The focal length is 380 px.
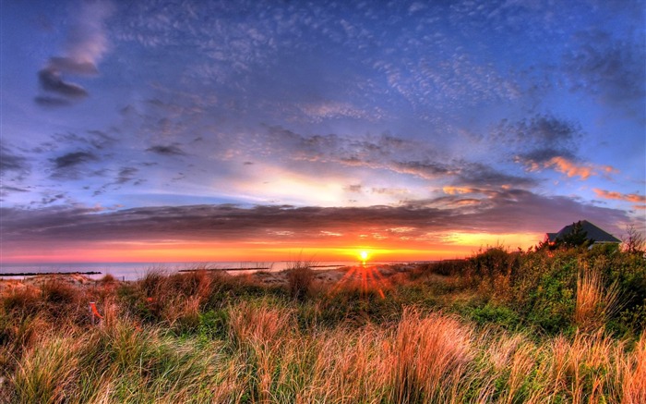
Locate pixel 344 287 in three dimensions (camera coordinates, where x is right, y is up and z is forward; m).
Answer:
(0.64, -2.50, 11.25)

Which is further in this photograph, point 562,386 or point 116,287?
point 116,287

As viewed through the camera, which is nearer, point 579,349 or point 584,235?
point 579,349

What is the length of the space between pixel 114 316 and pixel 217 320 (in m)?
1.88

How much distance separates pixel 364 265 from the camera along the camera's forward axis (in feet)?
72.8

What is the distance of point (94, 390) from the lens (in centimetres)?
411

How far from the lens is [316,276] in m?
14.6

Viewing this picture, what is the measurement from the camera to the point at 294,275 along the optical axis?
470 inches

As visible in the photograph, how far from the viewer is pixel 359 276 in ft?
52.4

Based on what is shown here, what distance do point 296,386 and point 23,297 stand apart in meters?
7.61

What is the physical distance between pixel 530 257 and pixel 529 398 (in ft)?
31.6

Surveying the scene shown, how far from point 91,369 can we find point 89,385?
542 mm

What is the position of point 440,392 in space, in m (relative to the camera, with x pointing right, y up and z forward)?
(1.21, -1.96, 3.93)

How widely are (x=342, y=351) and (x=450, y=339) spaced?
1506mm

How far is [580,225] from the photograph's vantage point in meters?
20.2

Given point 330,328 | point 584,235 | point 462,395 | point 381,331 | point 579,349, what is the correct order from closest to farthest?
point 462,395 → point 579,349 → point 381,331 → point 330,328 → point 584,235

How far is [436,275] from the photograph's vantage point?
57.9 feet

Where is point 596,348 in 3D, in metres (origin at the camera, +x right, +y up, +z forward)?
(3.82, -2.05, 5.33)

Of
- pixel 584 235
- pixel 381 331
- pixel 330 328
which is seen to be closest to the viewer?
pixel 381 331

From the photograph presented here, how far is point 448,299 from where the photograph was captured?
9.77 m

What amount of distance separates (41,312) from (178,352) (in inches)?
168

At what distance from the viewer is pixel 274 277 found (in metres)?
15.0

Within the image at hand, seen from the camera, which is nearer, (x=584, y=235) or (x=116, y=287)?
(x=116, y=287)
